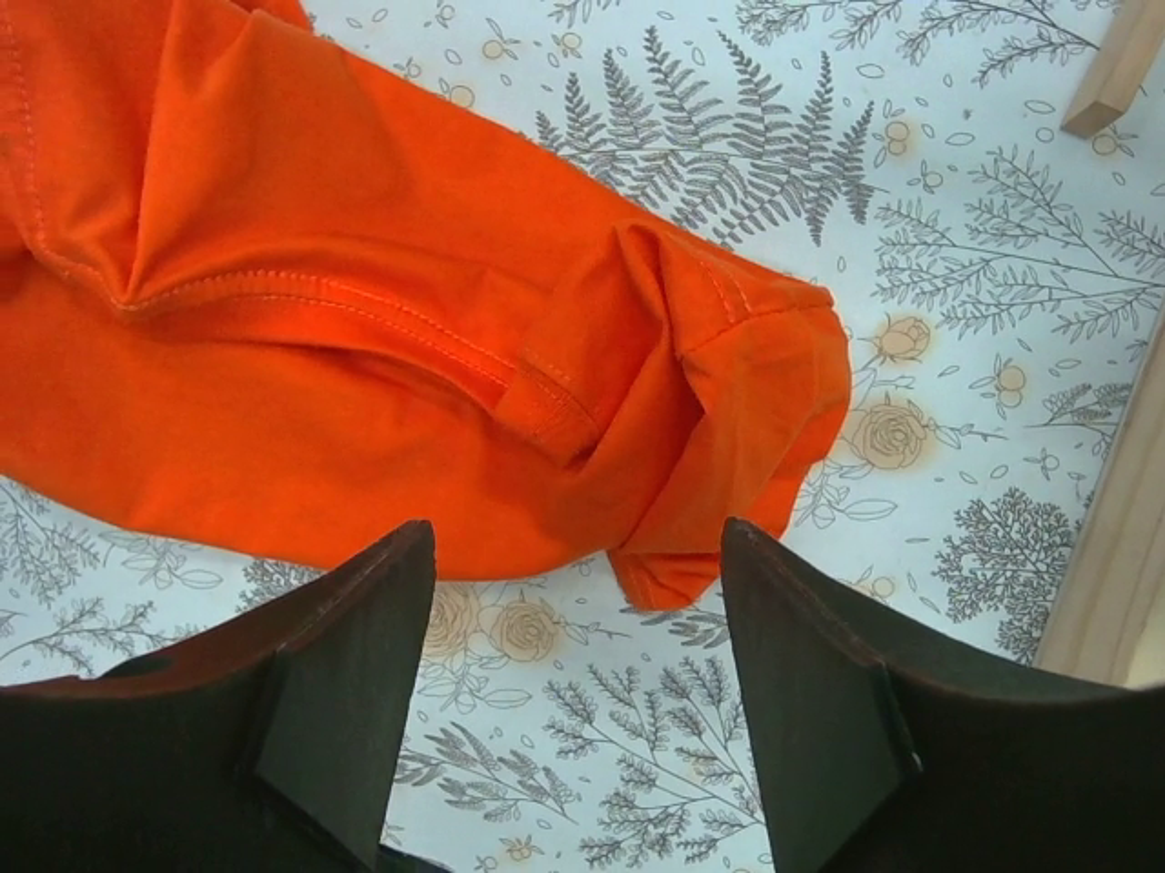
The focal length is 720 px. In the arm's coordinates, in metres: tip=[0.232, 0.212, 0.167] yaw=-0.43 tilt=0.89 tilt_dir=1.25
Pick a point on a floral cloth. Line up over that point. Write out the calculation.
Floral cloth: at (900, 168)
Spot straight below the gripper: (617, 502)
Gap right in the picture ≈ 0.110 m
Gap up in the picture ≈ 0.133 m
Picture right, in the arm's axes = (cos(yaw), sin(yaw)) = (cos(-0.43), sin(-0.43)) = (0.909, -0.417)
Picture up, in the arm's axes = (-sin(yaw), cos(yaw)) = (0.417, 0.909)
Move = gap right × picture right + gap up × picture up = 0.110 × (0.909, -0.417) + 0.133 × (0.417, 0.909) = (0.155, 0.075) m
New position = tip + move = (0.232, 0.212) + (0.155, 0.075) = (0.387, 0.287) m
Distance to move = √(0.155² + 0.075²) = 0.172 m
Lined up to begin with (within 0.02 m)? 0.172 ≥ 0.02, so no
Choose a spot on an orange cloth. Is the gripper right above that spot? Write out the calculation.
Orange cloth: at (314, 310)
Spot straight below the gripper: (617, 502)
Gap right in the picture ≈ -0.114 m
Gap up in the picture ≈ 0.070 m
Picture right, in the arm's axes = (cos(yaw), sin(yaw)) = (cos(-0.43), sin(-0.43)) = (0.909, -0.417)
Picture up, in the arm's axes = (-sin(yaw), cos(yaw)) = (0.417, 0.909)
Move = gap right × picture right + gap up × picture up = -0.114 × (0.909, -0.417) + 0.070 × (0.417, 0.909) = (-0.074, 0.111) m
New position = tip + move = (0.232, 0.212) + (-0.074, 0.111) = (0.158, 0.323) m
Distance to move = √((-0.074)² + 0.111²) = 0.133 m
Lined up (within 0.02 m)? 0.133 ≥ 0.02, so no
